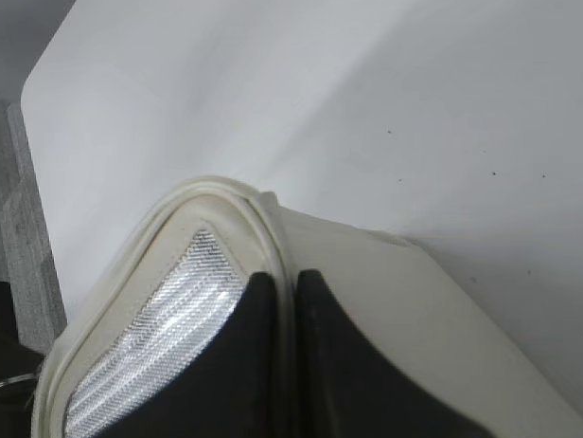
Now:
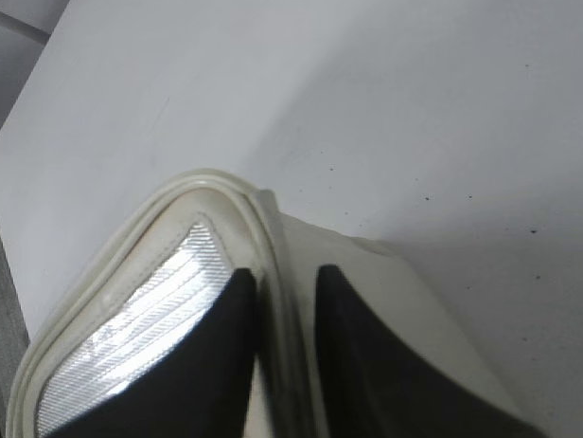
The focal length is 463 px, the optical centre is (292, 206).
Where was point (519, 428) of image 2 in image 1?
on the gripper
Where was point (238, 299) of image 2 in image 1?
on the gripper
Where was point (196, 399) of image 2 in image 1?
on the gripper
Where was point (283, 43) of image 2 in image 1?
out of view
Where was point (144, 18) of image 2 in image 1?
out of view
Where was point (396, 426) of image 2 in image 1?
on the gripper
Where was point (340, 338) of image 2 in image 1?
on the gripper
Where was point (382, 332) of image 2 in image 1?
on the gripper
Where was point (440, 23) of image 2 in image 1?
out of view
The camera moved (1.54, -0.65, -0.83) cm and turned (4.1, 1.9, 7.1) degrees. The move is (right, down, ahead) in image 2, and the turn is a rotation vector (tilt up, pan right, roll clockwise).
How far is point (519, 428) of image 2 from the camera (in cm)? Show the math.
Same point in image 1: it moves with the camera, so can't triangulate
Depth by eye ≈ 5.8 cm
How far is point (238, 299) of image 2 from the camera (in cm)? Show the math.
Same point in image 1: it moves with the camera, so can't triangulate
Depth by eye ≈ 9.8 cm
